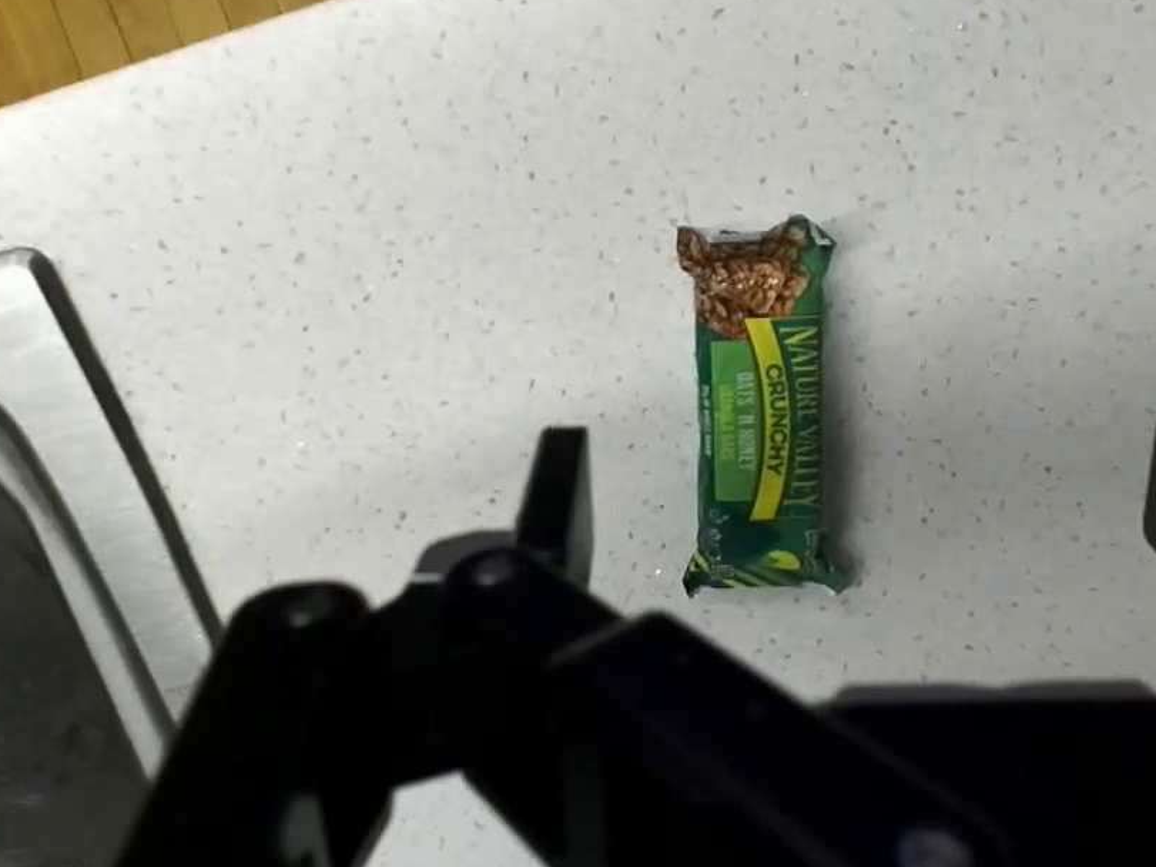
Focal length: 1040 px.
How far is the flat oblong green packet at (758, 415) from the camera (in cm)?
34.2
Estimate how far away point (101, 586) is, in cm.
36.1
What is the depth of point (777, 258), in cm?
32.2
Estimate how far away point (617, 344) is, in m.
0.35
